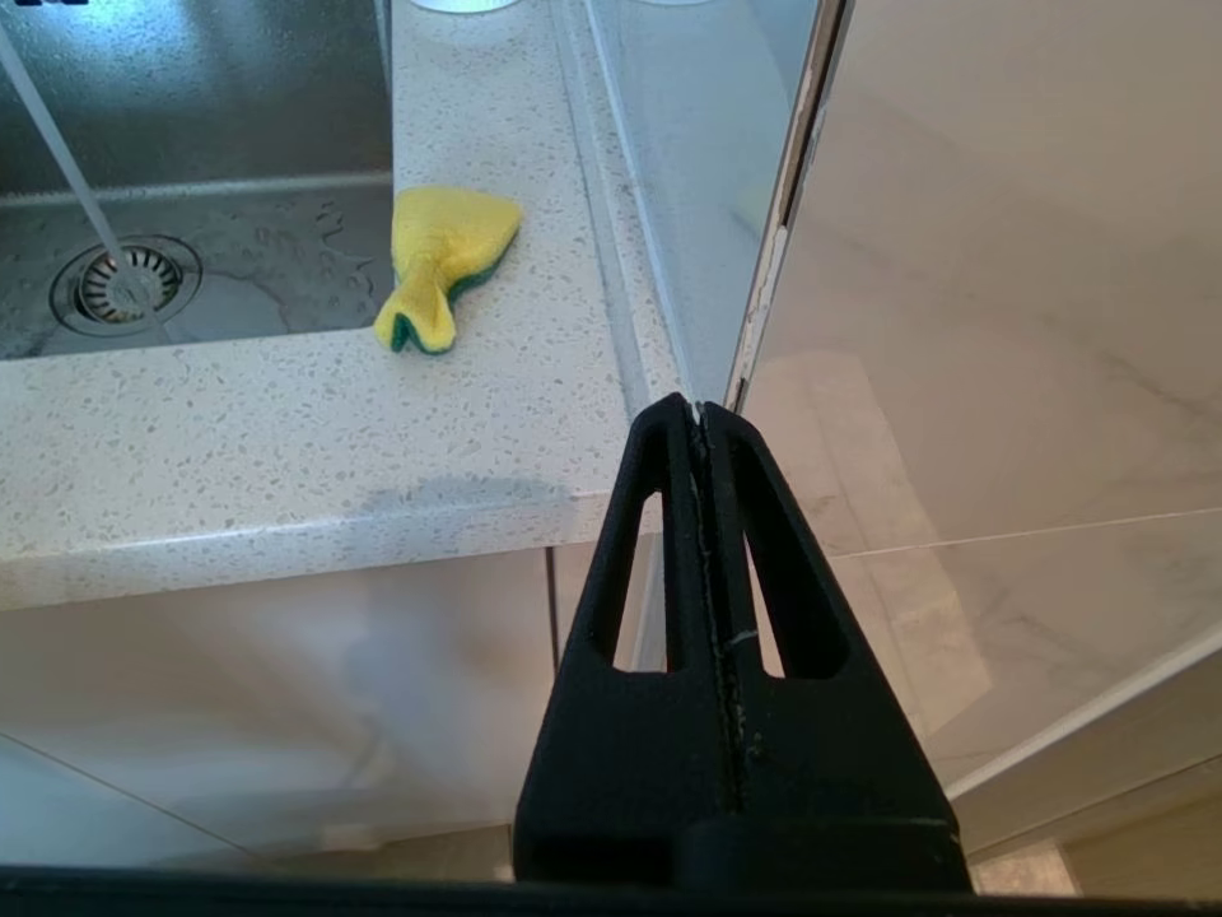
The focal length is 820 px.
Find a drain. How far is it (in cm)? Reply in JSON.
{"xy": [101, 297], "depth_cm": 68.6}
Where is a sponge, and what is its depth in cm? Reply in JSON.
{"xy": [457, 224], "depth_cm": 34.9}
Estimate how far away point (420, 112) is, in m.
0.441
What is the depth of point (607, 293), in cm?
35.6
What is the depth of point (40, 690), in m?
0.374
